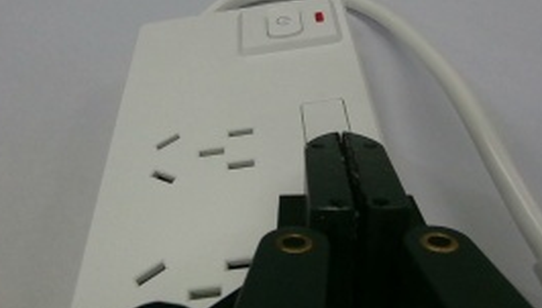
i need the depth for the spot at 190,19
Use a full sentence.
The spot at 190,19 is at a depth of 183 millimetres.

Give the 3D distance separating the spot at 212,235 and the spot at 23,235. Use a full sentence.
The spot at 23,235 lies at a distance from the spot at 212,235 of about 82 millimetres.

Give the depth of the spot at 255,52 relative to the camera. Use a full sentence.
The camera sees the spot at 255,52 at a depth of 161 millimetres.

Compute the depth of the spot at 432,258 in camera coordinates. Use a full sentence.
In camera coordinates, the spot at 432,258 has a depth of 65 millimetres.

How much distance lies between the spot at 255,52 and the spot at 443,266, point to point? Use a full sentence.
The spot at 255,52 and the spot at 443,266 sit about 116 millimetres from each other.

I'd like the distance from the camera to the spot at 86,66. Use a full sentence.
The distance between the camera and the spot at 86,66 comes out to 216 millimetres.

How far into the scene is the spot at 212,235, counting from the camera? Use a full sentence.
The distance between the lens and the spot at 212,235 is 116 millimetres.

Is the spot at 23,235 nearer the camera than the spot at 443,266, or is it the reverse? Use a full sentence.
Between the spot at 23,235 and the spot at 443,266, the one that comes first in depth is the spot at 443,266.

